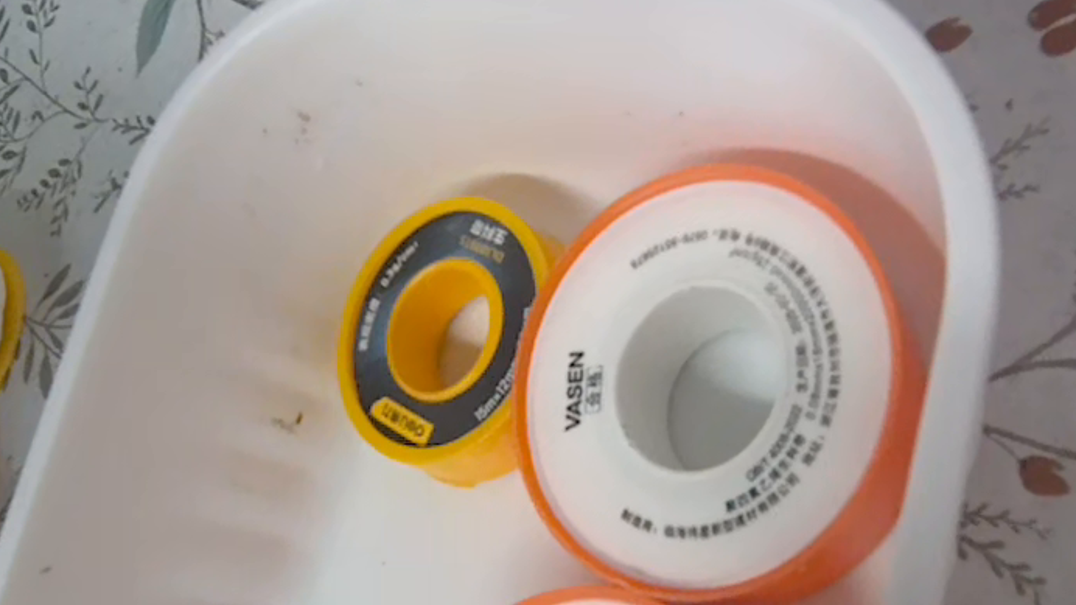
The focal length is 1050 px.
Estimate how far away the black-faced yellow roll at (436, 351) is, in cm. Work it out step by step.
True span ≈ 5.4 cm
Endpoints: (415, 465), (466, 198)
Apparent span = √((466 − 415)² + (465 − 198)²) = 272 px
Depth = focal length × true span / apparent span = 1050 × 5.4 / 272 = 20.8 cm
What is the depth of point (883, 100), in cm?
14.7
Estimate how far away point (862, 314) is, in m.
0.169
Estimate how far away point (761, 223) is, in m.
0.182
